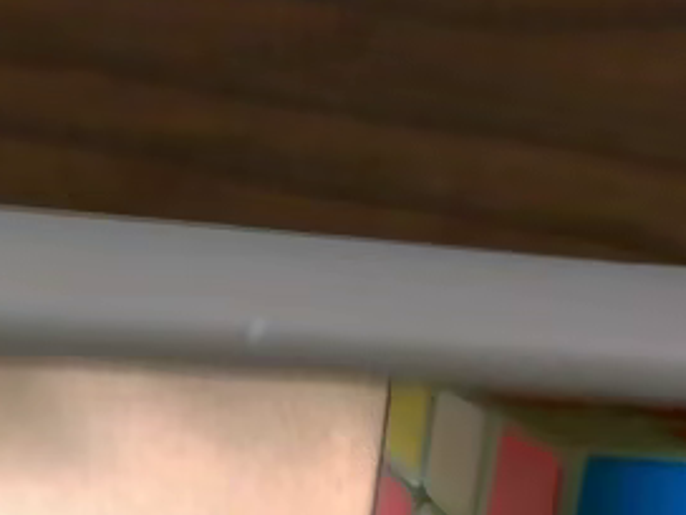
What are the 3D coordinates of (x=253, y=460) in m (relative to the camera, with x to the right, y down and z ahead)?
(-0.016, 0.036, 0.141)

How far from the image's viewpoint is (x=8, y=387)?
5.06 inches

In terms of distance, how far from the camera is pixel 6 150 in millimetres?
128

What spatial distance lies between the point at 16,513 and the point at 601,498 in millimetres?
93

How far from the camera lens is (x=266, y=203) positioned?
0.459 feet

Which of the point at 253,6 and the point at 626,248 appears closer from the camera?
the point at 253,6

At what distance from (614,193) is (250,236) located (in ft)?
0.220

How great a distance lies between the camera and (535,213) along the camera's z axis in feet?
0.501

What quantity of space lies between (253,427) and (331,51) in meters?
0.065

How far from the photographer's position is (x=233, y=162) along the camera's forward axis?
138 millimetres

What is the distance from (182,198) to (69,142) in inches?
0.81

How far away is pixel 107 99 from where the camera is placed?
0.131 m

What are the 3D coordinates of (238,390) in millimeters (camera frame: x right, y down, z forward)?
(-18, 23, 139)

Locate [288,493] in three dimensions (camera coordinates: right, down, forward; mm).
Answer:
(-10, 42, 143)

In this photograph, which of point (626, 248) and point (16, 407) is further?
point (626, 248)

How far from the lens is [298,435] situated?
0.467 ft

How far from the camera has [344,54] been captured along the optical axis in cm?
14.1

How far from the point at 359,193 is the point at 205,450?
5.2 cm

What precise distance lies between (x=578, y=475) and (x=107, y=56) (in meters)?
0.093

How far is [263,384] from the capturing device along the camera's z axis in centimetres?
14.0
